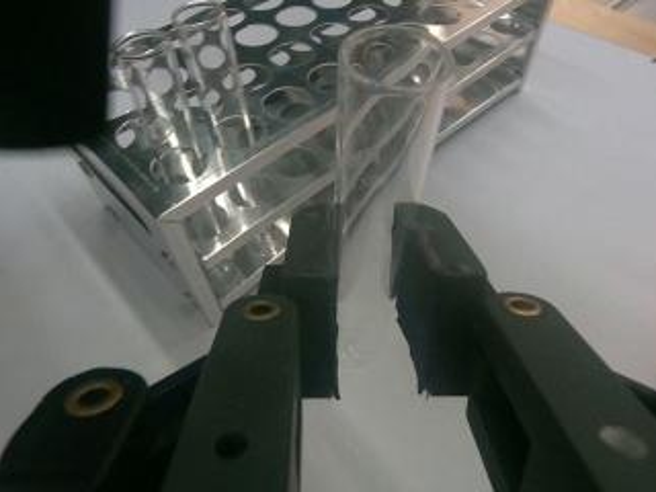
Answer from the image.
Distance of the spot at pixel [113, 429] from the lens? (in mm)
Around 44 mm.

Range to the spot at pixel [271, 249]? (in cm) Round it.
Around 20 cm.

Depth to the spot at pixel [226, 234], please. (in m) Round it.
Around 0.17 m.

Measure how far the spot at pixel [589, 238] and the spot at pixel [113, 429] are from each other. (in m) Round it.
Around 0.23 m.

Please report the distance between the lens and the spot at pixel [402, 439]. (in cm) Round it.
Around 16 cm.

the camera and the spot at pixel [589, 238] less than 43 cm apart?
Yes.

